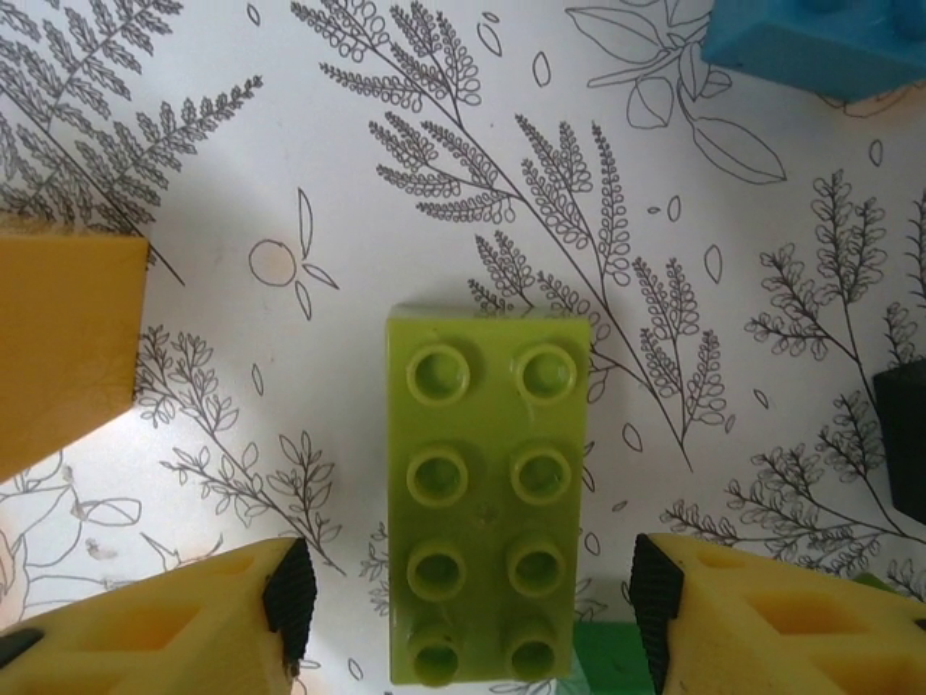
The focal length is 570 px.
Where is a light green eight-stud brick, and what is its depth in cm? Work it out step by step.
Pixel: (489, 500)
Edge pixels: (388, 495), (580, 495)
Apparent size = 580 - 388 = 192 px
Real size ≈ 3.1 cm
Depth = focal length × real size / apparent size = 570 × 3.1 / 192 = 9.2 cm
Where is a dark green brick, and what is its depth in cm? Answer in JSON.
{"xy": [609, 663], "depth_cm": 10.7}
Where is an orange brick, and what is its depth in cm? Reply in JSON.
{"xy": [65, 348], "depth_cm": 7.9}
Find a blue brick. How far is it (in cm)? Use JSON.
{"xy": [818, 36], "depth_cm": 8.4}
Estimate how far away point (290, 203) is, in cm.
9.9
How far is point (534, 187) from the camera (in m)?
0.102
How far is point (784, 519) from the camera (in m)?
0.118
